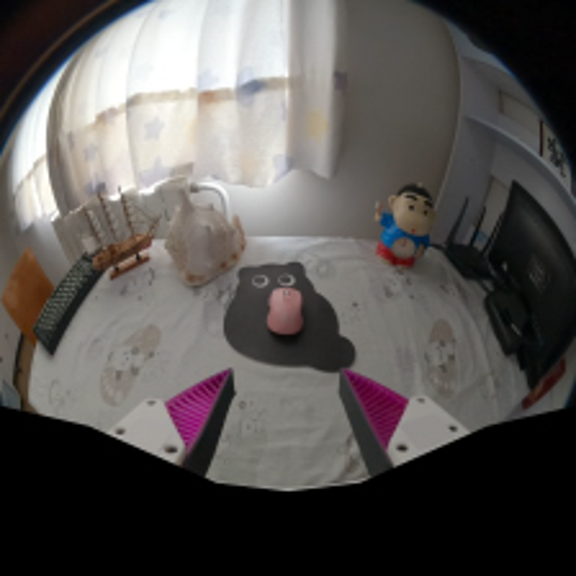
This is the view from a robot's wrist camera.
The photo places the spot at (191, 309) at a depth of seventeen inches.
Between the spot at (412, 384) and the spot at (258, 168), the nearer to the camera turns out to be the spot at (412, 384).
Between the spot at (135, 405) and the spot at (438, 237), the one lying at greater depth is the spot at (438, 237).
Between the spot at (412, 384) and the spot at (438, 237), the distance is thirty inches.
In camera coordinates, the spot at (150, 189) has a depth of twenty-four inches.
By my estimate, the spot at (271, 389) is thirteen inches from the camera.
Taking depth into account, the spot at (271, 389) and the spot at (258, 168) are twenty-one inches apart.
